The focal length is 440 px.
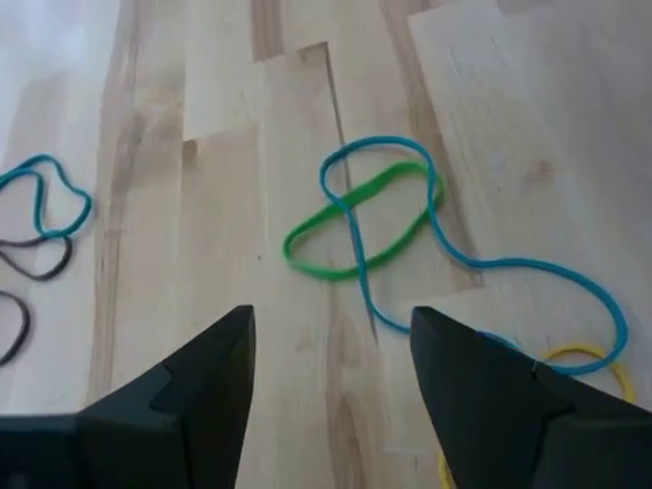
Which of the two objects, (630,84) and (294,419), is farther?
(630,84)

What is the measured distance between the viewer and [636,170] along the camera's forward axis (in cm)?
17.8

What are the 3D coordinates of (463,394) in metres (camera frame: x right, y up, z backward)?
(0.025, -0.027, -0.081)

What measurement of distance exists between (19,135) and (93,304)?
6.00 inches

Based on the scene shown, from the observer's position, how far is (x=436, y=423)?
0.093 meters

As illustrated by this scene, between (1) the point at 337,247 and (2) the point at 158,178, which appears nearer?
(1) the point at 337,247

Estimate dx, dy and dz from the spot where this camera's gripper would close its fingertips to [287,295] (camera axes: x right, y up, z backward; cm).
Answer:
(-1.9, -0.2, -7.7)

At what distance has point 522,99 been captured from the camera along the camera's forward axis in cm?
20.2

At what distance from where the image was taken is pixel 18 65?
12.28 inches

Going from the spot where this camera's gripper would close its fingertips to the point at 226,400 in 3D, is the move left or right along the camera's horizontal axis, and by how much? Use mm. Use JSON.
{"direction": "left", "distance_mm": 19}

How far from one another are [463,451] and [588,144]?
15.4 centimetres

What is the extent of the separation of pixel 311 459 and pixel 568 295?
0.110 metres

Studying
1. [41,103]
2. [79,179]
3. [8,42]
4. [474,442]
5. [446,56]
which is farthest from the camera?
[8,42]

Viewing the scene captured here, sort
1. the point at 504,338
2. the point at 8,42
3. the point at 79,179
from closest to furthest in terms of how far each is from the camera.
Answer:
the point at 504,338 → the point at 79,179 → the point at 8,42

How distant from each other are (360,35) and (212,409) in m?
0.226

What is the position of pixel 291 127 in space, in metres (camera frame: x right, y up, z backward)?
(-0.018, 0.060, -0.226)

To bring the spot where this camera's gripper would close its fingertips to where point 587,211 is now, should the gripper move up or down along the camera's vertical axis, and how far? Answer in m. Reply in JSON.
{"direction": "up", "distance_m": 0.033}

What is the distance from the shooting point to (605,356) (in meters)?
0.153

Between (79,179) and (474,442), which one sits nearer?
(474,442)

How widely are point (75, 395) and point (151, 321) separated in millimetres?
47

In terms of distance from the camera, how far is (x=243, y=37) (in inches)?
10.39

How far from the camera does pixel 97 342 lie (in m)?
0.198

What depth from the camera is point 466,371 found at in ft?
0.262

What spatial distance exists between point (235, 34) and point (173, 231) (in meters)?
0.135

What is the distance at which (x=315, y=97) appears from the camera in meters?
0.231

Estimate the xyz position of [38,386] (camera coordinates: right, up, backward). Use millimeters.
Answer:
(-135, -67, -195)

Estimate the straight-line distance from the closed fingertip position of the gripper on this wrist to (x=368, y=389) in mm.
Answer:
66
